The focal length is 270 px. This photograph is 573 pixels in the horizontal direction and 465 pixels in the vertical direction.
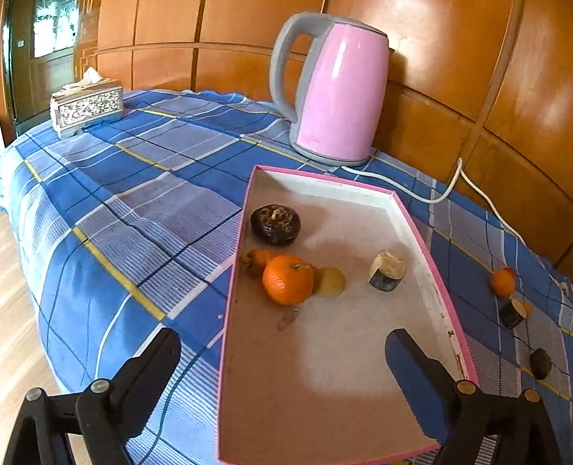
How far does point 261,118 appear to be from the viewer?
0.534 m

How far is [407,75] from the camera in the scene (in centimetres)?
43.1

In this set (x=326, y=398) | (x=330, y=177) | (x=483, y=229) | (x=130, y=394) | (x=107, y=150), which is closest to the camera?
(x=130, y=394)

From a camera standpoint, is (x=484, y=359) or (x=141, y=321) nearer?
(x=141, y=321)

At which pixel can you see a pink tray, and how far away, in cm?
(432, 272), 22.8 cm

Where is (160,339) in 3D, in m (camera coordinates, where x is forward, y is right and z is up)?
(0.087, -0.048, -0.040)

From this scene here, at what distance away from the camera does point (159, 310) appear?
0.177m

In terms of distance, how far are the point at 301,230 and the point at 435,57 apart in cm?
45.8

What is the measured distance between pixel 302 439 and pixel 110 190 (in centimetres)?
32.3

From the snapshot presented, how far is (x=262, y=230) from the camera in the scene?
0.239 m

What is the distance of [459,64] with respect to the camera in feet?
1.182

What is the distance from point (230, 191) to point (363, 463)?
11.65 inches

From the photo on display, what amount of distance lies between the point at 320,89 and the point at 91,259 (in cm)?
36.1

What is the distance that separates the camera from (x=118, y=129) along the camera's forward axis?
0.432m

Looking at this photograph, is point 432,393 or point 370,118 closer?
point 432,393

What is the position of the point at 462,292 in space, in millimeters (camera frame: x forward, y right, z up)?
(261, 210, -67)

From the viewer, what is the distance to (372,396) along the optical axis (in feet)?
0.504

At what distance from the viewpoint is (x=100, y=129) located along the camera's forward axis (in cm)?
42.8
